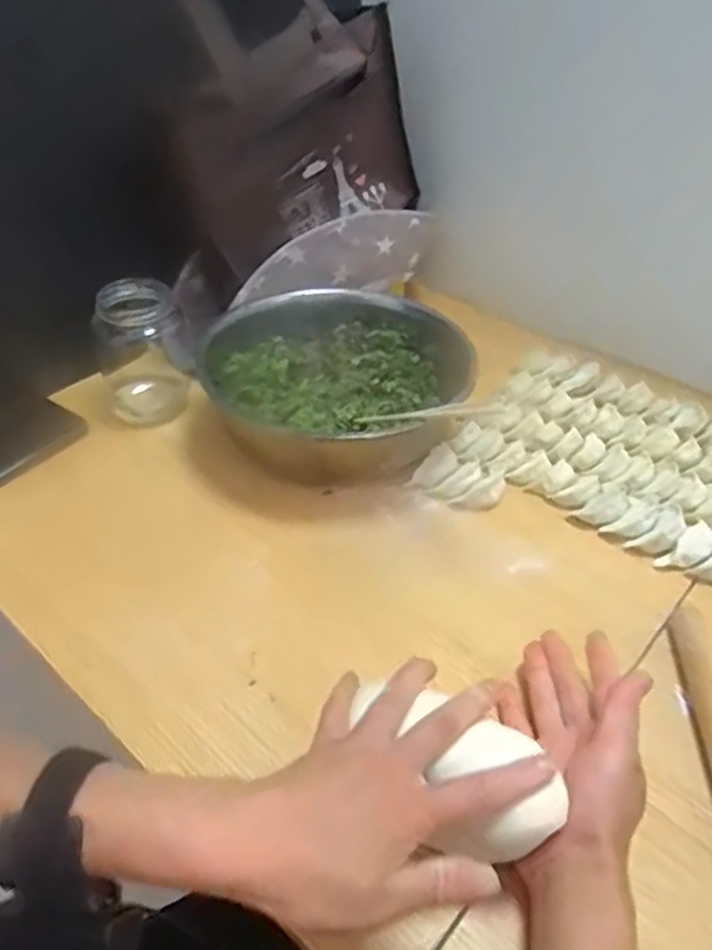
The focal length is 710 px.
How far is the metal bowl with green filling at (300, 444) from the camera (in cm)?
67.7
